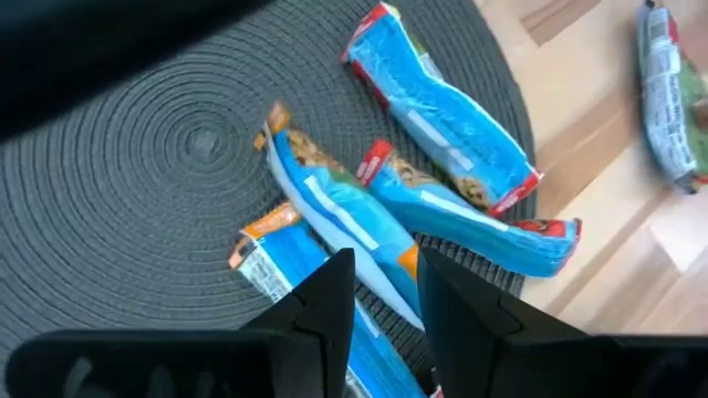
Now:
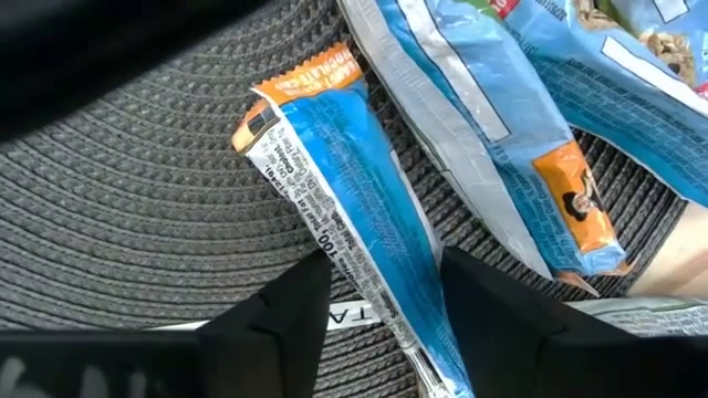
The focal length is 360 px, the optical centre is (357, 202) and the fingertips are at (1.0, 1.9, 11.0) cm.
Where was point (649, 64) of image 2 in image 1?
[449, 201]
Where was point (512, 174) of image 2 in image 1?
[388, 268]
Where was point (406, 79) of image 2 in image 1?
[319, 220]
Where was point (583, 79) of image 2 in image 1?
[418, 210]
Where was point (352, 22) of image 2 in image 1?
[286, 192]
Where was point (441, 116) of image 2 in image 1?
[341, 240]
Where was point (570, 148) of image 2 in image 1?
[414, 250]
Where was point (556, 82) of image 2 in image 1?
[406, 213]
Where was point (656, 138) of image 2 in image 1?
[471, 237]
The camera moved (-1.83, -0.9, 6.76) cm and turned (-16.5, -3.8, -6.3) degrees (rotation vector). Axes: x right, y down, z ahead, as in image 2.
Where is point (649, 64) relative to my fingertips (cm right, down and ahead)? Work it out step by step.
In image 1: (449, 201)
Lens distortion: small
Without the rotation = (449, 201) rotated by (16.5, 3.8, 6.3) degrees = (485, 106)
Shift in x = 485 - 649 = -164 px
Pixels from centre = 485 - 357 = 128 px
Depth = (focal length * move right - pixels from centre * move ahead) / shift = (360 * (-1.83) - 128 * 6.76) / (-164) = (-658.8 - 865.28) / (-164) = -1524.08 / (-164) = 9.3 cm
Right of the camera ~ 7.7 cm
Down from the camera ~ -3.6 cm
From the fingertips = (right, down, depth) - fingertips = (7.7, -3.6, 9.3) - (1.0, 1.9, 11.0) = (6.7, -5.5, -1.7) cm
Is that point where the fingertips would close? no
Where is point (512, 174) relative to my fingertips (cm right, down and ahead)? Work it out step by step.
In image 1: (388, 268)
Lens distortion: small
Without the rotation = (388, 268) rotated by (16.5, 3.8, 6.3) degrees = (410, 168)
Shift in x = 410 - 512 = -102 px
Pixels from centre = 410 - 357 = 53 px
Depth = (focal length * move right - pixels from centre * move ahead) / shift = (360 * (-1.83) - 53 * 6.76) / (-102) = (-658.8 - 358.28) / (-102) = -1017.08 / (-102) = 10.0 cm
Right of the camera = (x - centre x) * depth / focal length = (512 - 357) * 10.0 / 360 = 4.3 cm
Down from the camera = (y - centre y) * depth / focal length = (174 - 202) * 10.0 / 360 = -0.8 cm
From the fingertips = (right, down, depth) - fingertips = (4.3, -0.8, 10.0) - (1.0, 1.9, 11.0) = (3.3, -2.7, -1.0) cm
Is that point where the fingertips would close? no
